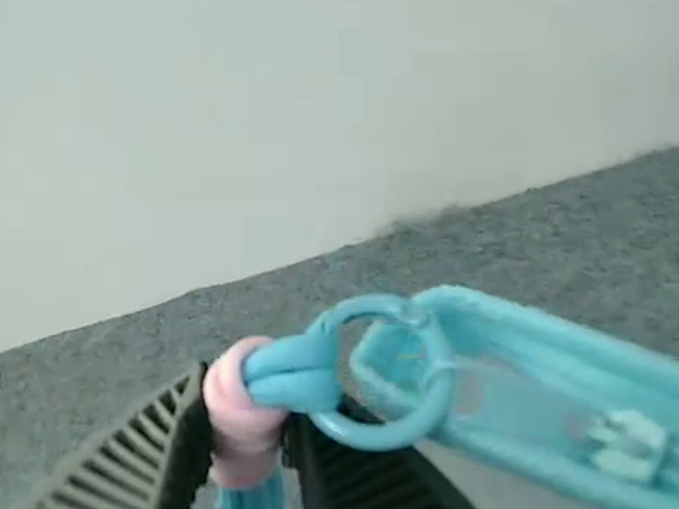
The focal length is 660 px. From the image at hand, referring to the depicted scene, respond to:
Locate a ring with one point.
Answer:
(387, 375)

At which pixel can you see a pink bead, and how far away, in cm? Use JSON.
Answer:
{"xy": [239, 404], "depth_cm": 10.9}

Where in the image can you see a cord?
[291,379]

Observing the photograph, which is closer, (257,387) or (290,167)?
(257,387)

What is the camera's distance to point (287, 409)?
11.0cm

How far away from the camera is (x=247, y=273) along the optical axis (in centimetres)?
45.1

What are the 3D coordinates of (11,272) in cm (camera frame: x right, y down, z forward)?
(-22.2, 1.2, 43.8)

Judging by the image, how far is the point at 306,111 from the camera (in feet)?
1.312

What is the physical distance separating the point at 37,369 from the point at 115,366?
5.6 cm

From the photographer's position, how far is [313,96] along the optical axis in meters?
0.394

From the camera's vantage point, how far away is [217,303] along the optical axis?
403 mm

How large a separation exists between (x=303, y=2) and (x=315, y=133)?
7.9 cm

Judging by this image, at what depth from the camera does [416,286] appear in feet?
1.226

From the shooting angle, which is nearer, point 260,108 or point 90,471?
point 90,471

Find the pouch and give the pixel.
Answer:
(586, 399)

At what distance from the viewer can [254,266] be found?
0.453 meters

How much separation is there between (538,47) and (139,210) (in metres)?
0.261

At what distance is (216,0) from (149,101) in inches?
2.71

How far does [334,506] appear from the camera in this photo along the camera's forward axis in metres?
0.091

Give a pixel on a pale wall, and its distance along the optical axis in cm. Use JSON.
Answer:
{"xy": [189, 87], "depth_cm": 37.6}

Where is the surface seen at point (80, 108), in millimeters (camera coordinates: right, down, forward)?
(-147, -83, 371)
